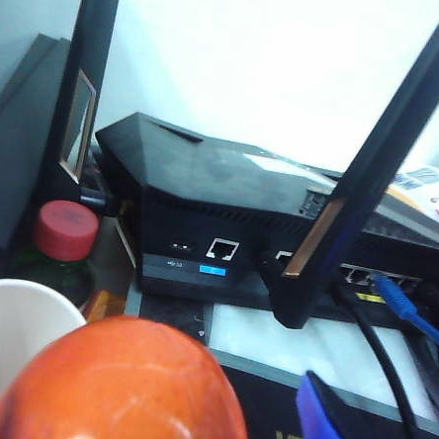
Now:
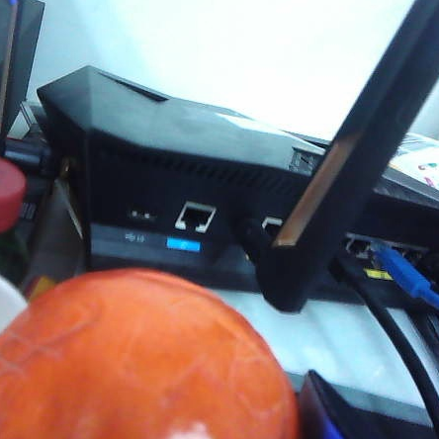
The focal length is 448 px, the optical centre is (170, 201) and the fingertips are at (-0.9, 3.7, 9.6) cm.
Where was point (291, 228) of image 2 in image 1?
[296, 263]
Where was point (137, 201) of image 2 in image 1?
[177, 236]
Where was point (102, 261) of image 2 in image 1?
[149, 281]
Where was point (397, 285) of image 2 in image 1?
[390, 308]
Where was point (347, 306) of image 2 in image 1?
[343, 324]
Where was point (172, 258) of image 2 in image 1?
[203, 280]
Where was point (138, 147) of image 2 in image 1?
[181, 199]
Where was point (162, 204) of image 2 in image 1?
[196, 239]
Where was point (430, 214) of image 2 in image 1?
[423, 251]
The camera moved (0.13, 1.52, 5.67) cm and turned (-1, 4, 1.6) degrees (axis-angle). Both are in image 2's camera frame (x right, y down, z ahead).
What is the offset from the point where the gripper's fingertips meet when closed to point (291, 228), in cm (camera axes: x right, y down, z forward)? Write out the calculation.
Match in image 1: (296, 263)
Lens distortion: small
Corrected for the turn = (296, 263) rotated by (1, -4, -1.6) degrees = (264, 251)
Disparity in x = 264 - 291 = -27 px
Pixels from centre = 264 - 170 = 94 px
Depth = (focal length * move right - pixels from centre * move ahead) / disparity = (448 * 0.13 - 94 * 5.67) / (-27) = (58.24 - 532.98) / (-27) = -474.74 / (-27) = 17.6 cm
Right of the camera = (x - centre x) * depth / focal length = (291 - 170) * 17.6 / 448 = 4.8 cm
Down from the camera = (y - centre y) * depth / focal length = (228 - 201) * 17.6 / 448 = 1.1 cm
From the fingertips = (right, down, depth) - fingertips = (4.8, 1.1, 17.6) - (-0.9, 3.7, 9.6) = (5.7, -2.6, 8.0) cm
Between the fingers? no
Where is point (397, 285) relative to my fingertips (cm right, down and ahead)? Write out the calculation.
Match in image 1: (390, 308)
Lens distortion: small
Corrected for the turn = (390, 308) rotated by (1, -4, -1.6) degrees = (354, 291)
Disparity in x = 354 - 397 = -43 px
Pixels from centre = 354 - 170 = 184 px
Depth = (focal length * move right - pixels from centre * move ahead) / disparity = (448 * 0.13 - 184 * 5.67) / (-43) = (58.24 - 1043.28) / (-43) = -985.04 / (-43) = 22.9 cm
Right of the camera = (x - centre x) * depth / focal length = (397 - 170) * 22.9 / 448 = 11.6 cm
Down from the camera = (y - centre y) * depth / focal length = (285 - 201) * 22.9 / 448 = 4.3 cm
From the fingertips = (right, down, depth) - fingertips = (11.6, 4.3, 22.9) - (-0.9, 3.7, 9.6) = (12.5, 0.6, 13.3) cm
Between the fingers? no
